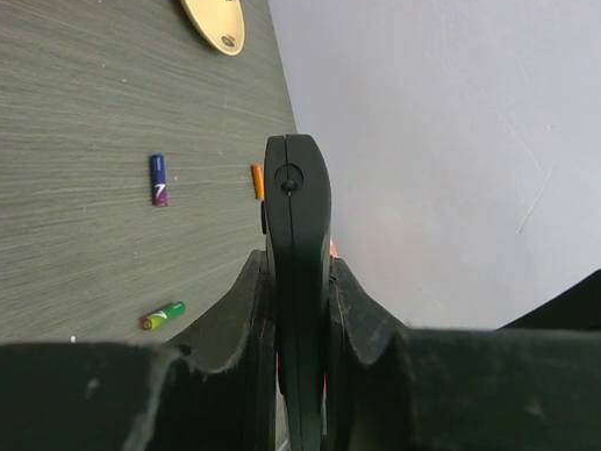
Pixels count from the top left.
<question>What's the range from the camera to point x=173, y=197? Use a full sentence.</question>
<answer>Point x=173, y=197 has a depth from the camera of 39.7 centimetres.</answer>
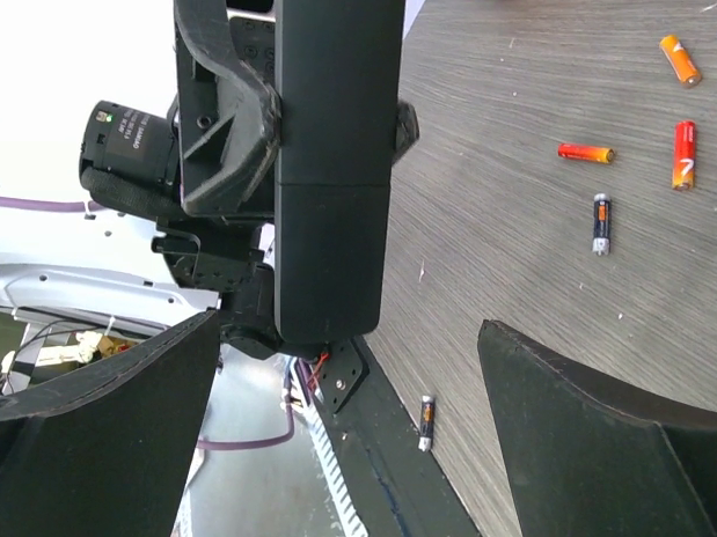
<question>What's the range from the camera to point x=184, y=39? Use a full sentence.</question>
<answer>Point x=184, y=39 has a depth from the camera of 18.3 centimetres.</answer>
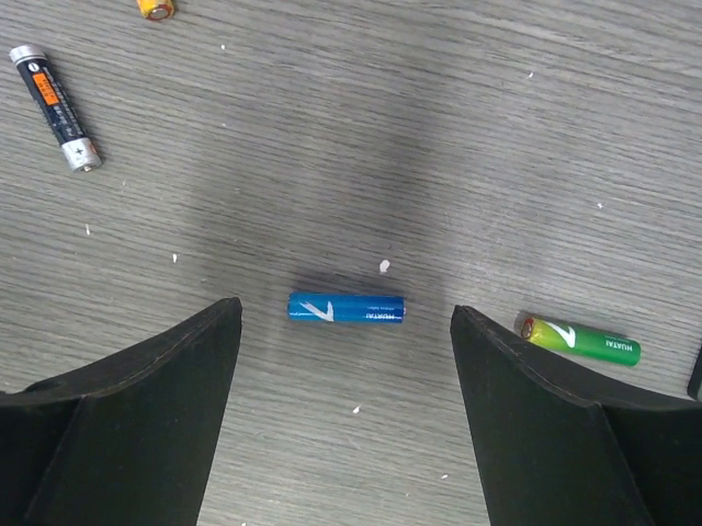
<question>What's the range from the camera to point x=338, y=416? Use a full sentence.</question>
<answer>Point x=338, y=416 has a depth from the camera of 17.8 centimetres.</answer>
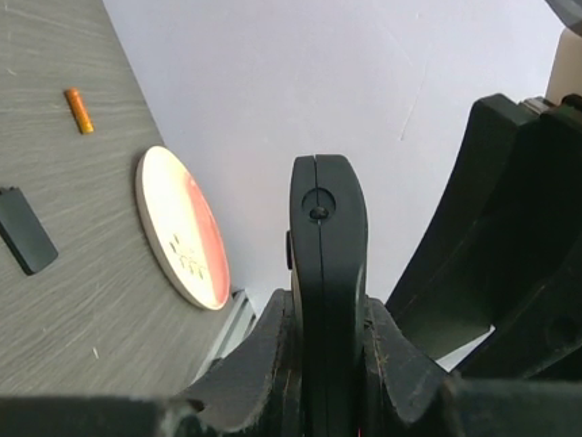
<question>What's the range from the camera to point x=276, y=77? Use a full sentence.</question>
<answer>Point x=276, y=77 has a depth from the camera of 75.0 centimetres.</answer>
